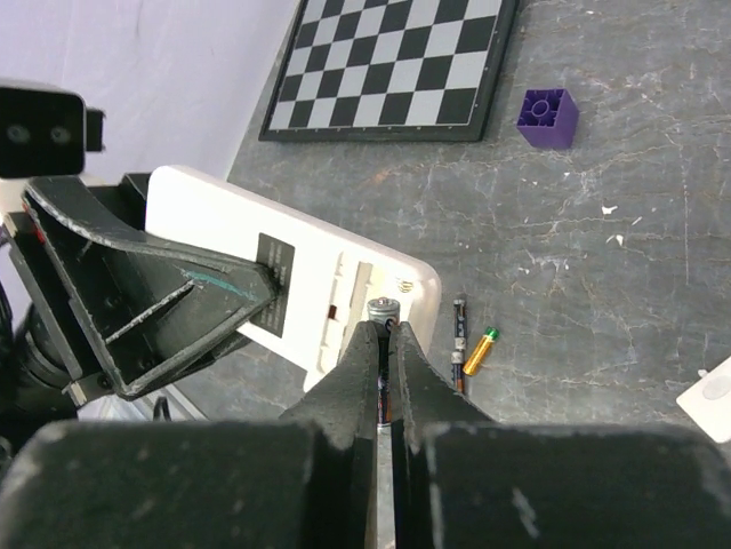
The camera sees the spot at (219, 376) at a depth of 0.603 m.
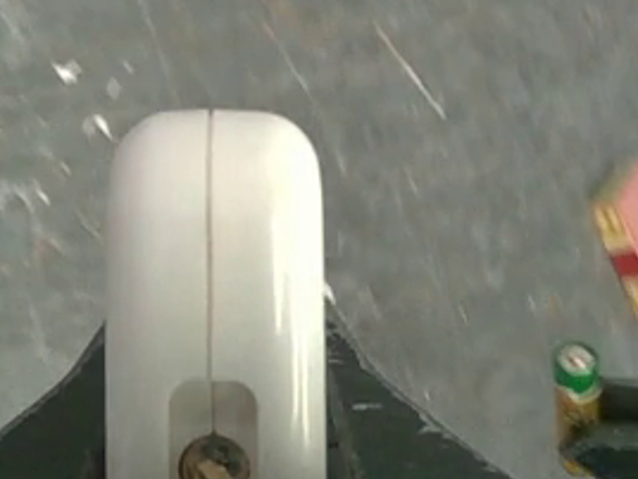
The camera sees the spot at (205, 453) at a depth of 0.074 m.
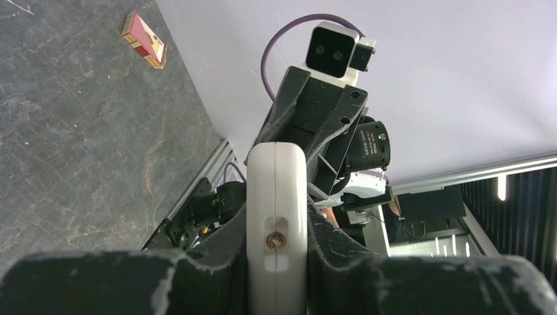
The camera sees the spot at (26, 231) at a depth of 0.322 m.
